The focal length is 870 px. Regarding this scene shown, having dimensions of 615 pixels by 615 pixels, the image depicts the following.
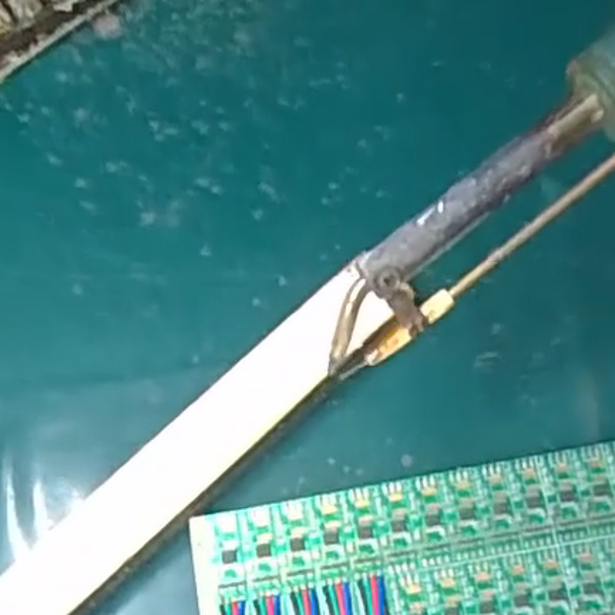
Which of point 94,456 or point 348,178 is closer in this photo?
point 94,456

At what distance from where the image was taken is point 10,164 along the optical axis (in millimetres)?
388

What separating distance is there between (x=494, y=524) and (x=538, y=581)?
0.080 feet

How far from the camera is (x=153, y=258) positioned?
0.362m

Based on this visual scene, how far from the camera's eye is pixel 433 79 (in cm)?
39.2

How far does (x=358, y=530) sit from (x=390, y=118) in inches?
7.13

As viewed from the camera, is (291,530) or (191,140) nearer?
(291,530)

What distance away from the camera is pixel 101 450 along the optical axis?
13.05 inches

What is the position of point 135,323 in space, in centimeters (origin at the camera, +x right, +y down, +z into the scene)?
(-6.8, 0.7, 35.1)

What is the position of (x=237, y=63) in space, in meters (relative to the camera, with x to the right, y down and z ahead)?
(-0.030, -0.106, 0.403)

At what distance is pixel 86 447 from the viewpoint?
1.090ft

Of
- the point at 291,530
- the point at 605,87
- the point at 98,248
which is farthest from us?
the point at 98,248

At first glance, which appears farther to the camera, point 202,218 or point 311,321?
point 202,218

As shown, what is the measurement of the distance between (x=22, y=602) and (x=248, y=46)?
0.254 meters

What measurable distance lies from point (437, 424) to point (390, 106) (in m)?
0.145

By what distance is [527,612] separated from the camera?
0.281 m

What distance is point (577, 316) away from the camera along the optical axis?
33.3 centimetres

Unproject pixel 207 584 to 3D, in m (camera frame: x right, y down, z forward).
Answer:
(-0.035, 0.096, 0.294)

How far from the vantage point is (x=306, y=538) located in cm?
29.8

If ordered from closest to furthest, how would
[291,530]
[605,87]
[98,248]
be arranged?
1. [605,87]
2. [291,530]
3. [98,248]

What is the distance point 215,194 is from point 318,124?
0.054 metres

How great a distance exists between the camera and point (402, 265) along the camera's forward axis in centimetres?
25.4

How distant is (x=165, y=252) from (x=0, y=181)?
82 mm
